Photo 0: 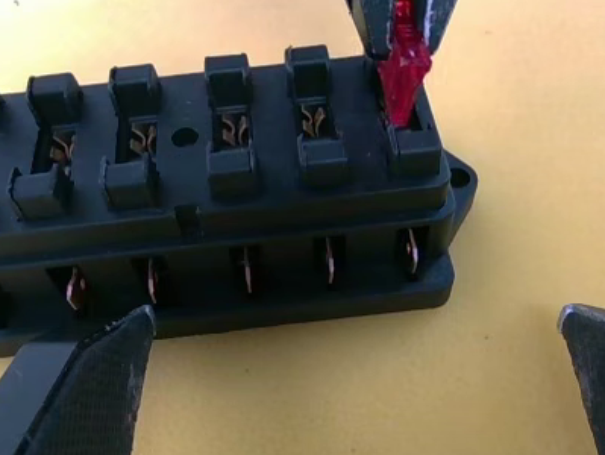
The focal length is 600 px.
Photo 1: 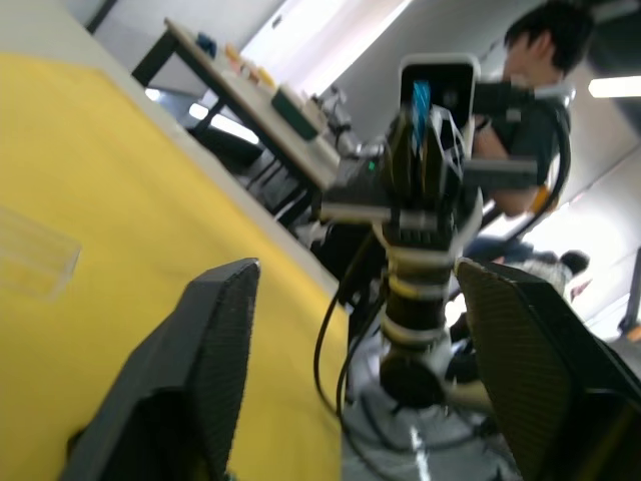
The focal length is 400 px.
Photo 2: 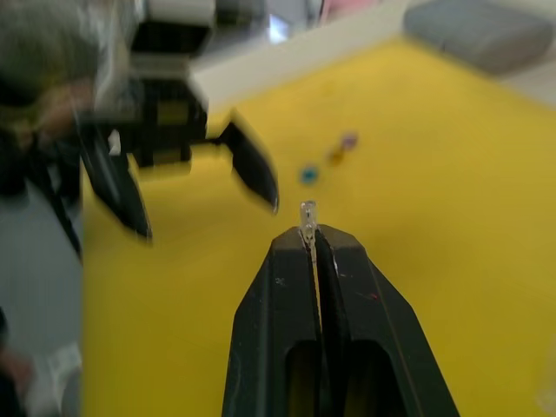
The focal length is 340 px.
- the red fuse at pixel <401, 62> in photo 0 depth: 9 centimeters
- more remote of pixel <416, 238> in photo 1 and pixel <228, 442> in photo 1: pixel <416, 238> in photo 1
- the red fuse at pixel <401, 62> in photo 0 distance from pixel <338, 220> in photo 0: 3 centimeters
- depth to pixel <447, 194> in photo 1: 21 centimeters
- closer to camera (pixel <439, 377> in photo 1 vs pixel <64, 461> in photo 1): pixel <64, 461> in photo 1
